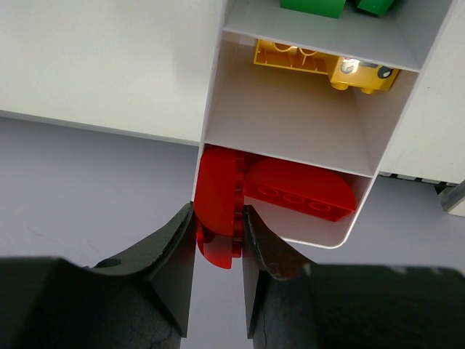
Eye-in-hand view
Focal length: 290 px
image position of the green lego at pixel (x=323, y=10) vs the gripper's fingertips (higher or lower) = higher
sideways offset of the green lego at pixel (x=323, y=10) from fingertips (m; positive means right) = 0.052
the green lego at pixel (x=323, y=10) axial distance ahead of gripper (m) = 0.076
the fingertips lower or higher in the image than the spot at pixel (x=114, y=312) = higher
